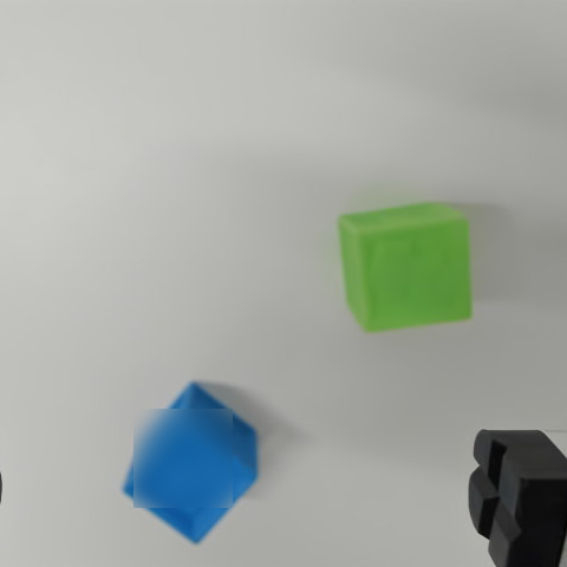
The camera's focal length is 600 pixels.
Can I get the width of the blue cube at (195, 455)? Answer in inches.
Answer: 2.5 in
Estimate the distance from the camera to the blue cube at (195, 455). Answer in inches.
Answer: 12.8 in
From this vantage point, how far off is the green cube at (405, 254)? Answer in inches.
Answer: 11.8 in
